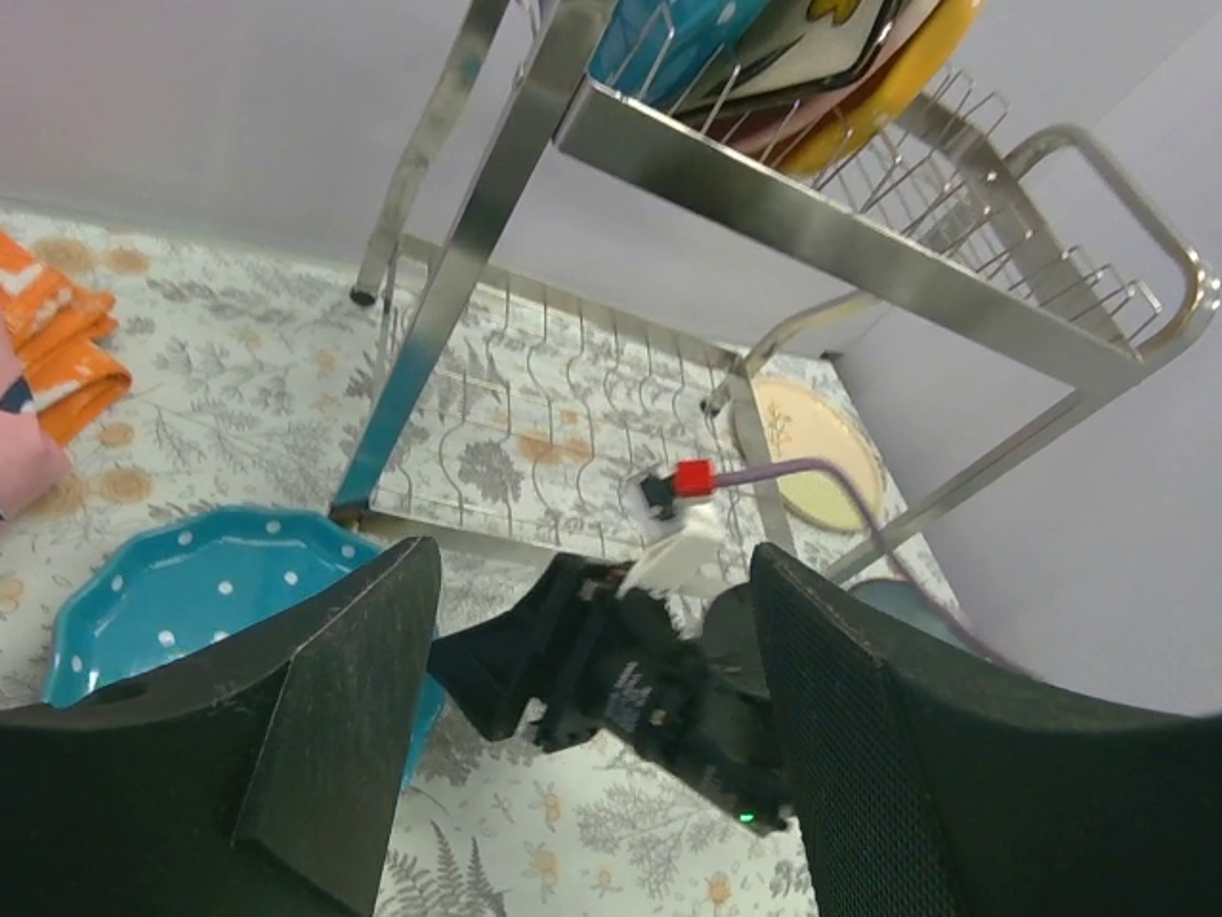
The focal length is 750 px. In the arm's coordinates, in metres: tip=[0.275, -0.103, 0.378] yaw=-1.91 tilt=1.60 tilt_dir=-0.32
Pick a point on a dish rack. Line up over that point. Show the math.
Dish rack: pixel (995, 291)
Going straight down, the gripper lands at: (250, 899)
Error right in the picture ≈ 0.213 m
Error up in the picture ≈ 0.220 m
Picture right, in the arm's axes = (cos(yaw), sin(yaw)) = (cos(-1.91), sin(-1.91)) = (-0.333, -0.943)
Picture up, in the arm's axes = (-sin(yaw), cos(yaw)) = (0.943, -0.333)
Move = error right * picture right + error up * picture up = 0.213 * (-0.333, -0.943) + 0.220 * (0.943, -0.333) = (0.137, -0.274) m
New position = tip + move = (0.275, -0.103) + (0.137, -0.274) = (0.412, -0.377) m
Distance to move = sqrt(0.137^2 + (-0.274)^2) = 0.306 m
Lined up to begin with (within 0.02 m)? 0.306 >= 0.02, so no
